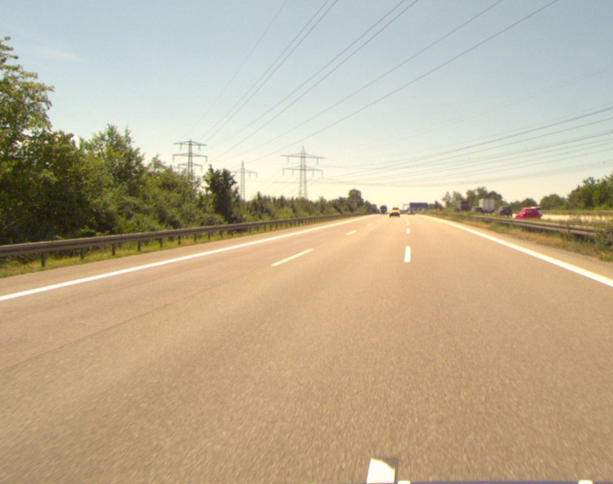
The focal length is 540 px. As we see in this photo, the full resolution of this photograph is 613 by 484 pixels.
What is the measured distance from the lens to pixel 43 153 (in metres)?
24.8

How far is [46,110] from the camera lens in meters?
25.3

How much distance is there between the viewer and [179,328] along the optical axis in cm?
834

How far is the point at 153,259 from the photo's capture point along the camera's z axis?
20.7 meters

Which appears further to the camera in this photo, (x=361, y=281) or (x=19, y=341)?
(x=361, y=281)

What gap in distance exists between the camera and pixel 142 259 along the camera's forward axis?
2096 centimetres

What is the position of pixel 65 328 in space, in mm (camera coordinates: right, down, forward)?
(-3444, 1257, 8886)

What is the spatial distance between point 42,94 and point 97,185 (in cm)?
562

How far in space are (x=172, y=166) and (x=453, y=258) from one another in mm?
34537

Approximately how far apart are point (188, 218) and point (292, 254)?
19253mm

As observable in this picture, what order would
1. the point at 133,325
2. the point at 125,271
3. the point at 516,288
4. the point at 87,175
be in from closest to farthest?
the point at 133,325, the point at 516,288, the point at 125,271, the point at 87,175

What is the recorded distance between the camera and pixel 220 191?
44.2 m

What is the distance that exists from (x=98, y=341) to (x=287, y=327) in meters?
2.45

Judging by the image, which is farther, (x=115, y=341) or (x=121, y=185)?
(x=121, y=185)

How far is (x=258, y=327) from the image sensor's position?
8.03 m

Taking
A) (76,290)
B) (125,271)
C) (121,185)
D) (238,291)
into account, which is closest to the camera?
(238,291)

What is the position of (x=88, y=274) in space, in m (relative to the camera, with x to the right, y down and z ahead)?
(-5.93, 0.86, 16.72)

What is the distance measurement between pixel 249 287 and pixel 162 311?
275 cm

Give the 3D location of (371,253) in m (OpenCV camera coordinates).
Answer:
(2.49, 0.39, 18.97)

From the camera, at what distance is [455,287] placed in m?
10.4

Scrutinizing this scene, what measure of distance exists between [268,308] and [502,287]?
4501 millimetres

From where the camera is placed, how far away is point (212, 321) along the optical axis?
878cm
